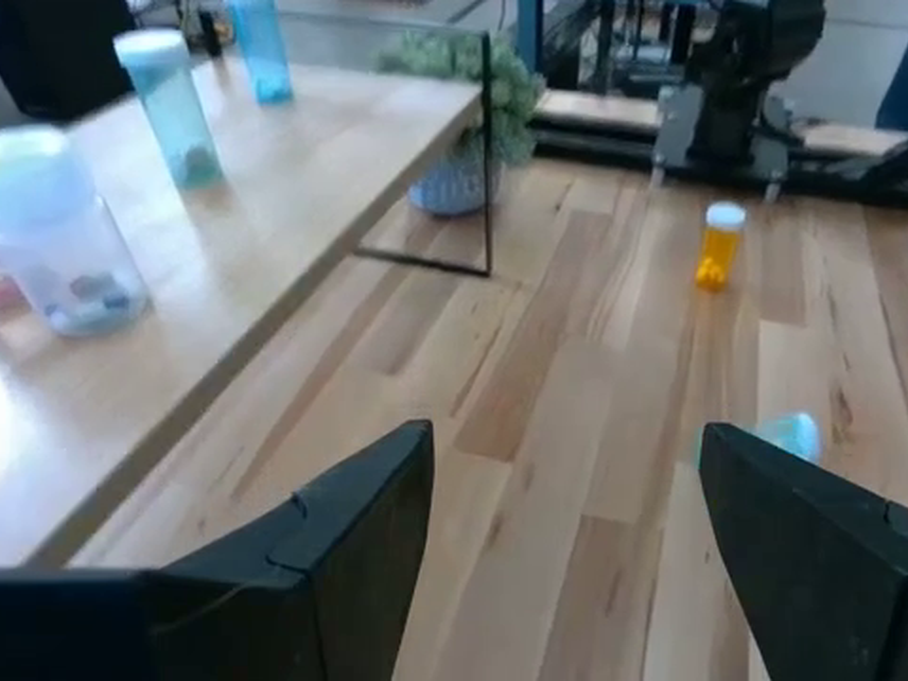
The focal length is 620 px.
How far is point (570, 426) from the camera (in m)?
0.370
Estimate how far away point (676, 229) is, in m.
0.534
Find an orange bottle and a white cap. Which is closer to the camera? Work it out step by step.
Orange bottle: at (723, 216), depth ≈ 43.6 cm
White cap: at (152, 46), depth ≈ 25.6 cm
Comparison: 25.6 < 43.6
Answer: white cap
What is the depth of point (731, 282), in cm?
47.7
